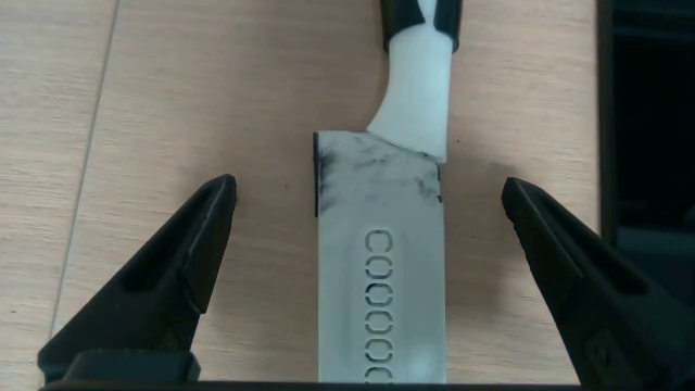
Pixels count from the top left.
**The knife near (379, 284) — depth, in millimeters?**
Roughly 124 millimeters.

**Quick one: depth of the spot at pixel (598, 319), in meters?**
Looks like 0.078 meters.

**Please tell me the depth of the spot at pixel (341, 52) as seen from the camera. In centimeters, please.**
About 15.5 centimeters.

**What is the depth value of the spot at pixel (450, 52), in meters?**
The camera is 0.143 meters from the spot at pixel (450, 52).

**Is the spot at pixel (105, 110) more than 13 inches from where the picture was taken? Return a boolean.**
false

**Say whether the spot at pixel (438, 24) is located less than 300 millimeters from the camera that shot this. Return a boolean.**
true

